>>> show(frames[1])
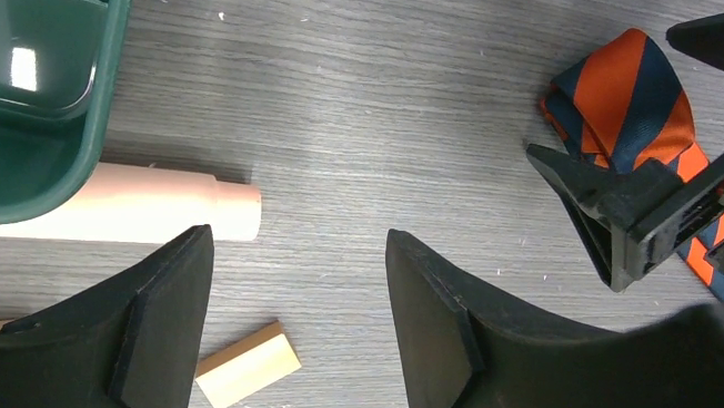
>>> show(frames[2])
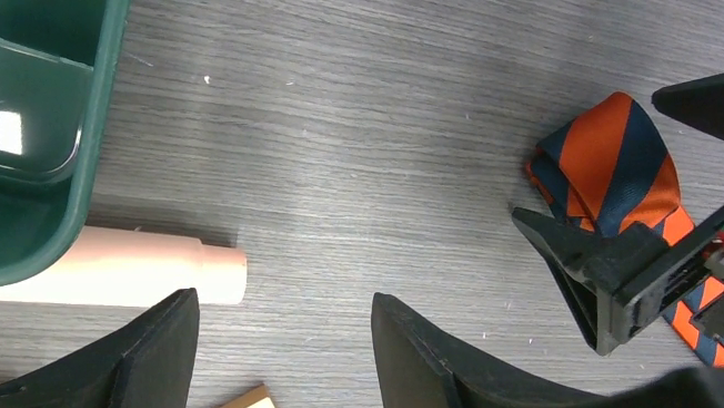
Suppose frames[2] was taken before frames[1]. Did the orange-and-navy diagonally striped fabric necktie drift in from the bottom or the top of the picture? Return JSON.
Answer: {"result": "the bottom"}
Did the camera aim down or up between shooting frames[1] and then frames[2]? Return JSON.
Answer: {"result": "up"}
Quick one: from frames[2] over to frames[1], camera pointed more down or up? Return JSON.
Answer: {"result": "down"}
